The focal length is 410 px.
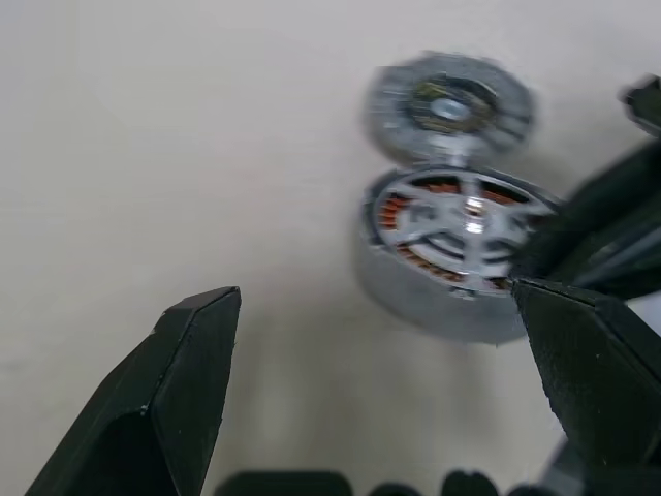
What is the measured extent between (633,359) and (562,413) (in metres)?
0.024

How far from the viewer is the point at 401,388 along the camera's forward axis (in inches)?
6.24

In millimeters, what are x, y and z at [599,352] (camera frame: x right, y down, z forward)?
(46, 18, 70)

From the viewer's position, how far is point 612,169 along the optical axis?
0.128 m

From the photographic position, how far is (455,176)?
7.37 inches

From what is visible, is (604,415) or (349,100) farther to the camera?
(349,100)

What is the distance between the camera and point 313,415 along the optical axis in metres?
0.146

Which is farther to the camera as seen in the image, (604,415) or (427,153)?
(427,153)

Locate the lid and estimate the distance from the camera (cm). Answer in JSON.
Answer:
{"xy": [449, 101], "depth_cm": 23.2}

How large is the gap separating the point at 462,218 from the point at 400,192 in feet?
0.094

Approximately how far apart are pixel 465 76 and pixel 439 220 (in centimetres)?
11.6

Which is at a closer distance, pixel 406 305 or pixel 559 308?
pixel 559 308

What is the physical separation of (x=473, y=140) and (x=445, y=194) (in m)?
0.059

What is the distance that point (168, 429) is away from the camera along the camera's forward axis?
62mm

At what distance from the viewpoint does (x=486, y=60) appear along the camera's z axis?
11.51 inches

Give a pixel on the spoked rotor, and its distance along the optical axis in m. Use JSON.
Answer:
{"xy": [463, 219], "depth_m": 0.174}

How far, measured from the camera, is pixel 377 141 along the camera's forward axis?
0.753 feet

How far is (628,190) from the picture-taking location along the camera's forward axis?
0.121 meters

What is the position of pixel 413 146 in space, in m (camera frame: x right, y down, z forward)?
(0.044, -0.055, 0.217)
